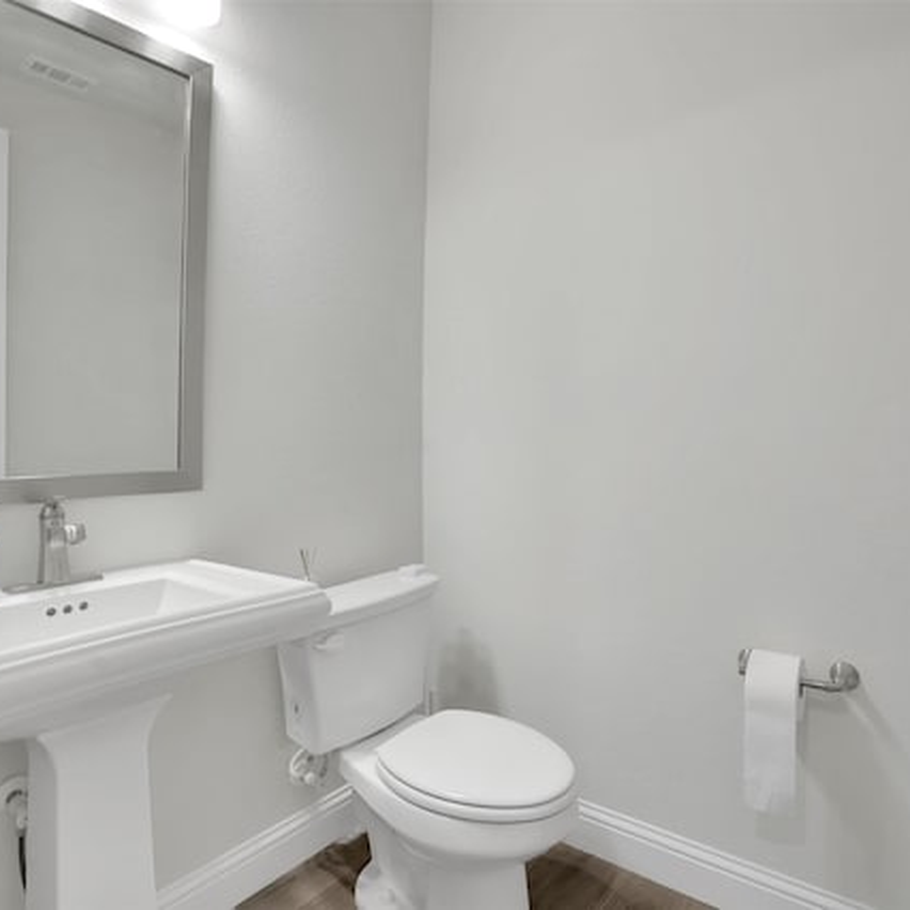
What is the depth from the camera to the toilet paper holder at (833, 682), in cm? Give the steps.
Edges: (737, 664), (861, 680)
Physical size parallel to the image plane ~ 27.4 cm
Size in pixels = sqrt((861 - 737)**2 + (680 - 664)**2) = 125 px
Focal length ~ 670 px
Distance from the camera = focal length * physical size / size in pixels = 670 * 27.4 / 125 = 146.9 cm
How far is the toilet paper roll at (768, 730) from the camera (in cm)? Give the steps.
Edges: (771, 651), (771, 812)
Physical size parallel to the image plane ~ 34.7 cm
Size in pixels = 812 - 651 = 161 px
Distance from the camera = focal length * physical size / size in pixels = 670 * 34.7 / 161 = 144.4 cm
